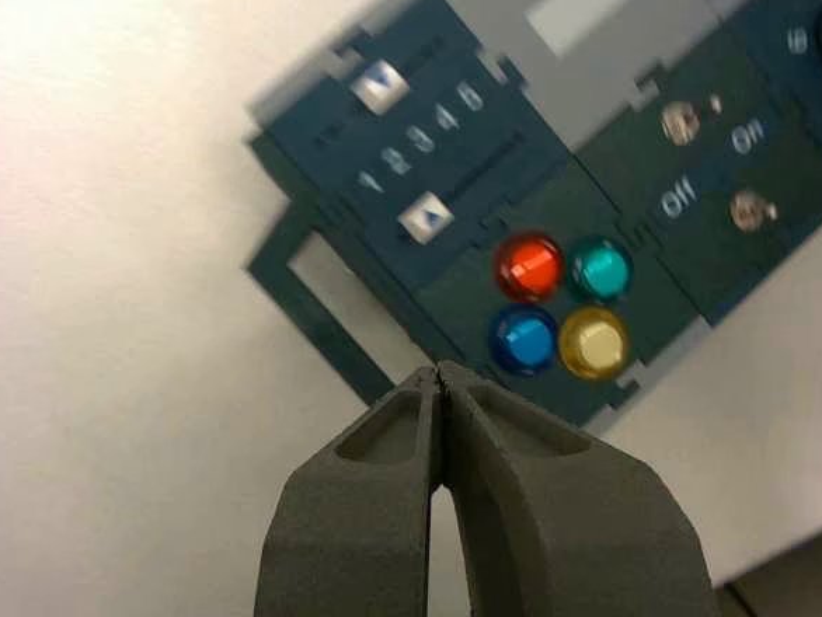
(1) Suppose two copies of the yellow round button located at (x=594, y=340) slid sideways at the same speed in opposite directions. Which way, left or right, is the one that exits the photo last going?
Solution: left
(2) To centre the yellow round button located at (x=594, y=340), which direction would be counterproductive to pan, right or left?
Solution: left
